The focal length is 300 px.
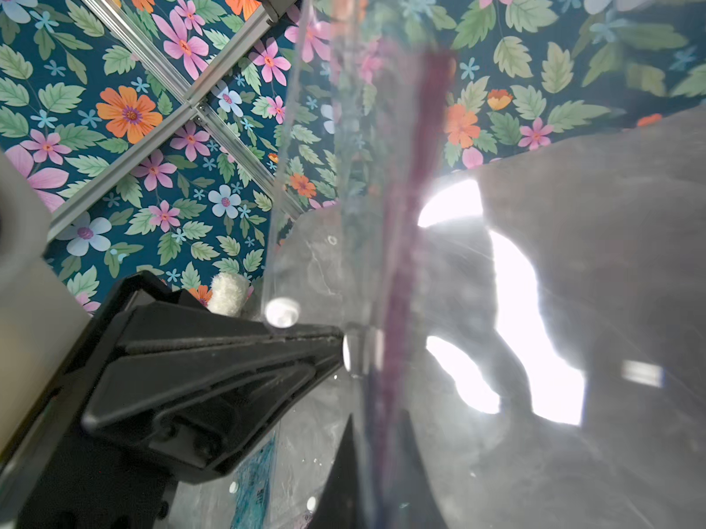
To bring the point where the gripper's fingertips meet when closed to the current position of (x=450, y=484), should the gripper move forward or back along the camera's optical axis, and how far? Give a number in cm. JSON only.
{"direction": "forward", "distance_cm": 19.7}

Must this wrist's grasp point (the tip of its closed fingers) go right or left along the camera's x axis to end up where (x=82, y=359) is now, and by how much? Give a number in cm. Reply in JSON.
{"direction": "left", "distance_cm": 9.7}

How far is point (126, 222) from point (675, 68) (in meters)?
0.994

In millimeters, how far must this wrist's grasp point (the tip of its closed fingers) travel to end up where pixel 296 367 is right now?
31

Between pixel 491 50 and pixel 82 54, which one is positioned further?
pixel 82 54

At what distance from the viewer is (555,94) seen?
16.82 inches

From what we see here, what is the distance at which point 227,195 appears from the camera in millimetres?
860

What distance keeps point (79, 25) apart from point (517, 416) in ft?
3.337

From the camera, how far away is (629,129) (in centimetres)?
40.4

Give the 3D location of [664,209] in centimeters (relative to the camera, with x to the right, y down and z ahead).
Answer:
(35.2, -5.8, 31.3)

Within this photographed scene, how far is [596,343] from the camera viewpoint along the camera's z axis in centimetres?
28.3

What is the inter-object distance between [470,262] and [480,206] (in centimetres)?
11.2

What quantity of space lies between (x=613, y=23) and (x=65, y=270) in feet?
3.234

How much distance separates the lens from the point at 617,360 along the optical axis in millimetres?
266

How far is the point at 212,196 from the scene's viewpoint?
0.830 m

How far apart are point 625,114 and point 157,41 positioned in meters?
0.947

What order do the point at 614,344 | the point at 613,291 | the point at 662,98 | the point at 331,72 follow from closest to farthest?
the point at 614,344
the point at 613,291
the point at 662,98
the point at 331,72

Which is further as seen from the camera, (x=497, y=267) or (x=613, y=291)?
(x=497, y=267)

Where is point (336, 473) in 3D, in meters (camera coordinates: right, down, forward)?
(-0.003, 0.044, 0.069)

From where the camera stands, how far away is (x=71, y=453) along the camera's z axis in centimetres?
8.8

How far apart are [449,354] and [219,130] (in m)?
0.802

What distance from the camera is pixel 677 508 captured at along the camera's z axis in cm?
20.2

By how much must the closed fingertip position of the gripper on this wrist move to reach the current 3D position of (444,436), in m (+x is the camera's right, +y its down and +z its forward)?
(0.094, 0.127, 0.226)

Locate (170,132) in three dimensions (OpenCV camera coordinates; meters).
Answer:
(-0.438, -0.298, 0.734)

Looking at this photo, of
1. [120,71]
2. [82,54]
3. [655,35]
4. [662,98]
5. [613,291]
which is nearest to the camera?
[613,291]

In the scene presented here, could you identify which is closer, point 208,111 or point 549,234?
point 549,234

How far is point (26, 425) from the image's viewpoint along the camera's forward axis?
94mm
